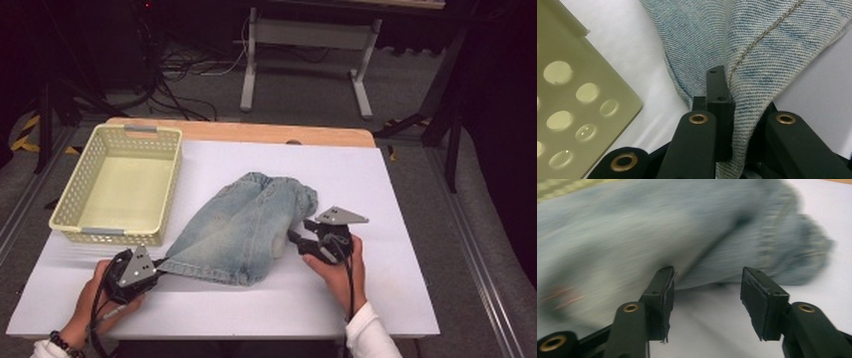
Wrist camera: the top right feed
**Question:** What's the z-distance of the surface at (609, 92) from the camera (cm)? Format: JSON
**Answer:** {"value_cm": 10.9}

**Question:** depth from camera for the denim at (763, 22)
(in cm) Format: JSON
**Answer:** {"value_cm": 9.1}

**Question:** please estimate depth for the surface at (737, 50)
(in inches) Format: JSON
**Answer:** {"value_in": 3.6}

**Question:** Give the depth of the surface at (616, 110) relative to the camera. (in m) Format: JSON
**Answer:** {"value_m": 0.118}

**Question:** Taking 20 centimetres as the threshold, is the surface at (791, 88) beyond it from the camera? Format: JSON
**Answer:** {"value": false}

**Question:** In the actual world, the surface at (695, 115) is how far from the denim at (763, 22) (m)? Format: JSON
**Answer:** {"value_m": 0.049}

